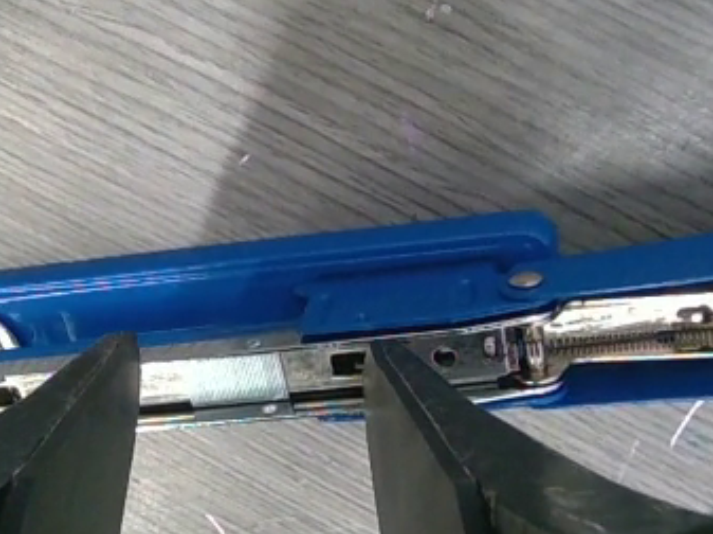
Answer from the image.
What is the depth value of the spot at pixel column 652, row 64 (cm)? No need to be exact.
15 cm.

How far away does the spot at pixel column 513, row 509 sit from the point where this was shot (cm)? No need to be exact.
7 cm.

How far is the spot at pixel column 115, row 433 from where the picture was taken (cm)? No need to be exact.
13 cm.

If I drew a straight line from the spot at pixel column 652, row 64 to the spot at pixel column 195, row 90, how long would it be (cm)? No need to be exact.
9 cm.

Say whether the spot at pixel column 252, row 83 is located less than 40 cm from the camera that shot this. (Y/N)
Y.

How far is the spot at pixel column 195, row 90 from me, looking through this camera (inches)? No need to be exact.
7 in.

